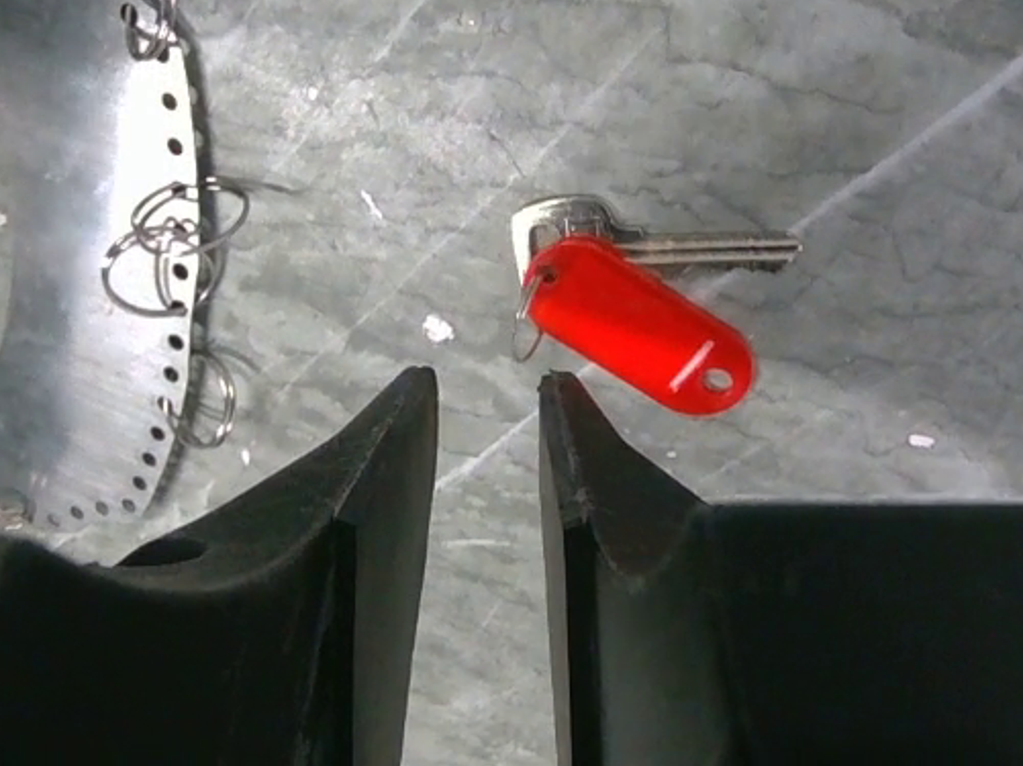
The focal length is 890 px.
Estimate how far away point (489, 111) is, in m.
0.166
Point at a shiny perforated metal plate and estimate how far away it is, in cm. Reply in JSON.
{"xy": [52, 440], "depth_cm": 23.4}
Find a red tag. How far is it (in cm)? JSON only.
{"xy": [605, 307], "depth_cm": 16.7}
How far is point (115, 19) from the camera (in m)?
0.178
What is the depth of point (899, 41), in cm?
14.1
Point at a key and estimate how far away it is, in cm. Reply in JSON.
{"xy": [558, 217], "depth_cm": 17.0}
